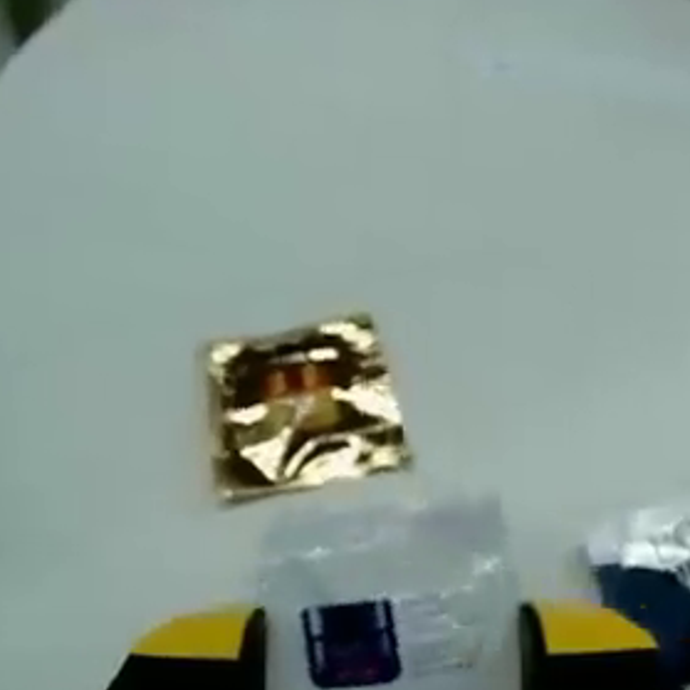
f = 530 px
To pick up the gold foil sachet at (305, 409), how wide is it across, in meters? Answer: 0.062 m
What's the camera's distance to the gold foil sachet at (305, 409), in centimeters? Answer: 17.4 cm
